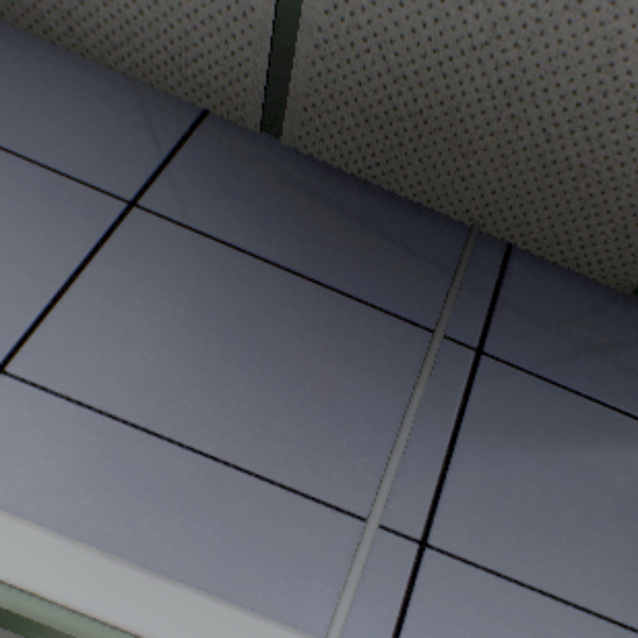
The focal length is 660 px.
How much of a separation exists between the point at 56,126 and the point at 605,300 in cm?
134

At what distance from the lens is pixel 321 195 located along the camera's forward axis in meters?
1.67

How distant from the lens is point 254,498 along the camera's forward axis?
113cm

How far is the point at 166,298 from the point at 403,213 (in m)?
0.63

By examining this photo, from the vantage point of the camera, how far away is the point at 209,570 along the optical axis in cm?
104

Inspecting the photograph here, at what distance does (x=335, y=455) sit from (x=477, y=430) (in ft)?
1.02

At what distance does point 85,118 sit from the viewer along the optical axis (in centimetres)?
167

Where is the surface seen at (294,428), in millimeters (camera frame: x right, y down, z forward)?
(-45, 214, 1240)

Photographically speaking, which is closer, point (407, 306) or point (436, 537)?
point (436, 537)

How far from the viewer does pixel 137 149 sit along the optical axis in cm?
164

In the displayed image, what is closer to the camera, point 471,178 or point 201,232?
point 201,232

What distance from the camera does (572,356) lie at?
59.1 inches

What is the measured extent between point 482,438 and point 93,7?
1302mm

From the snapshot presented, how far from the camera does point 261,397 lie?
127 centimetres

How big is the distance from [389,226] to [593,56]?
0.54 m

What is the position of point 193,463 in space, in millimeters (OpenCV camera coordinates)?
(-221, 262, 1156)

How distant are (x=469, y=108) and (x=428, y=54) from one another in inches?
5.4

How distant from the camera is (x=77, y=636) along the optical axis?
3.10ft

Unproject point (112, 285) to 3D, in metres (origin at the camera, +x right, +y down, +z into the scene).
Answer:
(-0.40, -0.05, 1.37)

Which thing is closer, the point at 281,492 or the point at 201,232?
the point at 281,492

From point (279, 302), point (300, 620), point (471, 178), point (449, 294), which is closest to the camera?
point (300, 620)

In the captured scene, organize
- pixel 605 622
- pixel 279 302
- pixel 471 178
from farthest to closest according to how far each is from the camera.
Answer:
pixel 471 178, pixel 279 302, pixel 605 622

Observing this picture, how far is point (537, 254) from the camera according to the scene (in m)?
1.69
